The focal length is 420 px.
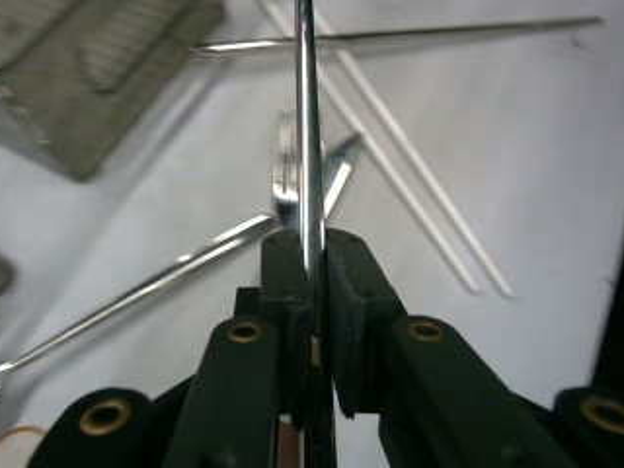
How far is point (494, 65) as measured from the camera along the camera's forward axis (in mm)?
251

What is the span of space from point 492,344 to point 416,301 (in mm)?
34

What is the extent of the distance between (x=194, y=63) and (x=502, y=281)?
20.7cm

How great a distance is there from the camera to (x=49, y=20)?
156mm

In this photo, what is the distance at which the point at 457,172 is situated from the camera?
8.61 inches

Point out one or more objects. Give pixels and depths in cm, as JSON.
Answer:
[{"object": "table knife", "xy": [340, 170], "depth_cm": 21.7}]

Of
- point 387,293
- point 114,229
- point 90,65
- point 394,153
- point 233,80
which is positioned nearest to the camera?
point 387,293

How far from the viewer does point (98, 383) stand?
0.171 m

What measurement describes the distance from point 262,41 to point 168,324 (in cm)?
17.6

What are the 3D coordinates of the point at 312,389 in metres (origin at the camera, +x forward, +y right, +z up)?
(0.081, 0.000, -0.030)

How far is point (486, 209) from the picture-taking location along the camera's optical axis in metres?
0.209

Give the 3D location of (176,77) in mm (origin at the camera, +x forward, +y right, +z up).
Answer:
(244, -80, 93)

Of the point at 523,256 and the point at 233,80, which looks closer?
the point at 523,256

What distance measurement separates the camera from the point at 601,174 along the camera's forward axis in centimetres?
21.9

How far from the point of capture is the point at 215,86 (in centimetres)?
24.3

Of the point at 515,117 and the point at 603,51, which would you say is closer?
the point at 515,117

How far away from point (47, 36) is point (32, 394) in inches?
5.78

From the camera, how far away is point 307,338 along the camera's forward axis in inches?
2.97
